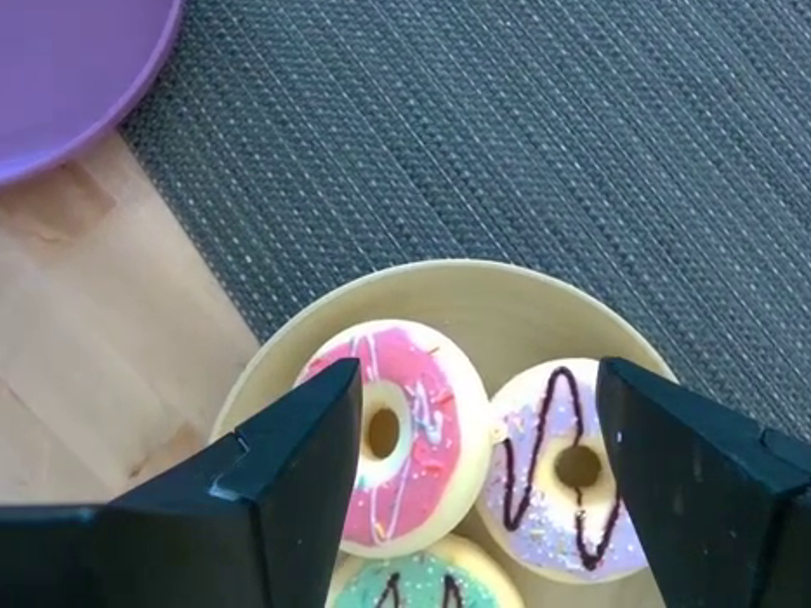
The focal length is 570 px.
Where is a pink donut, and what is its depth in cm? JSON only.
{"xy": [391, 424], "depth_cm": 20.6}
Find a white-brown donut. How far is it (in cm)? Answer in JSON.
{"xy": [563, 469], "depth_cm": 21.0}
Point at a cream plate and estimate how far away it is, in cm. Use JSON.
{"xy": [459, 285], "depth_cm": 22.8}
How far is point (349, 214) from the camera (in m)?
0.247
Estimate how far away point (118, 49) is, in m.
0.245
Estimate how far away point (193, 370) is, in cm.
24.1
